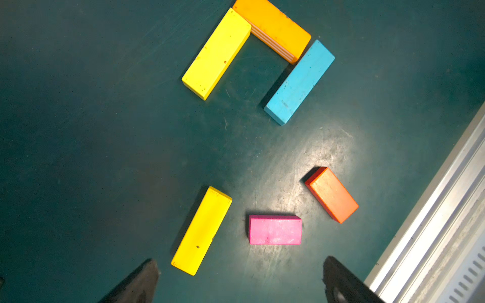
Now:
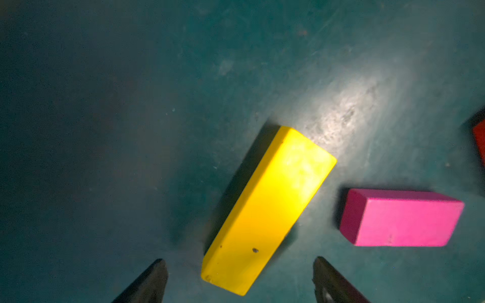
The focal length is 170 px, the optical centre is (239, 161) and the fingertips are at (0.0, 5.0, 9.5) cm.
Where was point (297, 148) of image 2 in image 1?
[213, 195]
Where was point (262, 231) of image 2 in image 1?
[201, 236]
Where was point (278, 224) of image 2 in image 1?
[208, 232]
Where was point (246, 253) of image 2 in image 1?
[193, 248]
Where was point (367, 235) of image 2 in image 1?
[254, 237]
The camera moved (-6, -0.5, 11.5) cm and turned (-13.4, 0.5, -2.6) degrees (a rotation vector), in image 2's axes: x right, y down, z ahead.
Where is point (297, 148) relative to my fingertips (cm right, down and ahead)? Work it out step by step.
In image 1: (213, 195)
Lens distortion: small
Corrected for the turn = (213, 195) rotated by (13.4, -0.5, 2.6) degrees = (211, 154)
Parallax in x = 211 - 297 = -86 px
Pixels from centre = 211 - 239 = -28 px
Depth = (focal length * move right - pixels from centre * move ahead) / parallax = (170 * (-6) - (-28) * 11.5) / (-86) = (-1020 - (-322)) / (-86) = -698 / (-86) = 8.1 cm
Right of the camera = (x - centre x) * depth / focal length = (297 - 239) * 8.1 / 170 = 2.8 cm
Down from the camera = (y - centre y) * depth / focal length = (148 - 161) * 8.1 / 170 = -0.6 cm
From the fingertips = (right, down, depth) - fingertips = (2.8, -0.6, 8.1) - (0.0, 5.0, 9.5) = (2.8, -5.6, -1.4) cm
Between the fingers? no
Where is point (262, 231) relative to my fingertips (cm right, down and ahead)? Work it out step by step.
In image 1: (201, 236)
Lens distortion: small
Corrected for the turn = (201, 236) rotated by (13.4, -0.5, 2.6) degrees = (200, 191)
Parallax in x = 200 - 262 = -62 px
Pixels from centre = 200 - 239 = -39 px
Depth = (focal length * move right - pixels from centre * move ahead) / parallax = (170 * (-6) - (-39) * 11.5) / (-62) = (-1020 - (-448.5)) / (-62) = -571.5 / (-62) = 9.2 cm
Right of the camera ~ 1.2 cm
Down from the camera ~ 3.5 cm
From the fingertips = (right, down, depth) - fingertips = (1.2, 3.5, 9.2) - (0.0, 5.0, 9.5) = (1.2, -1.5, -0.3) cm
Between the fingers? maybe
